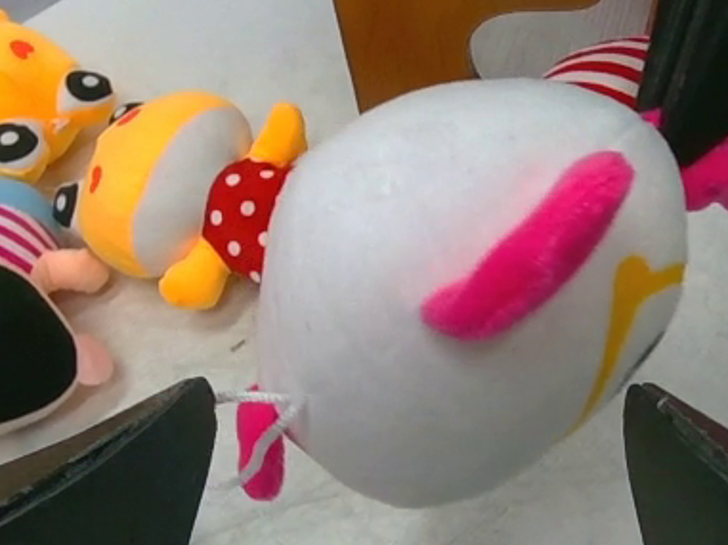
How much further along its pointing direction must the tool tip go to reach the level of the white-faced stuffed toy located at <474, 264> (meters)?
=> 0.011 meters
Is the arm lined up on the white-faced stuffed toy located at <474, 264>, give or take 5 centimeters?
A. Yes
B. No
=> A.
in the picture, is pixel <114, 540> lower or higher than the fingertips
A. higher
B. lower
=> B.
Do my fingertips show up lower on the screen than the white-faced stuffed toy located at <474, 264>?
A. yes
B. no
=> A.
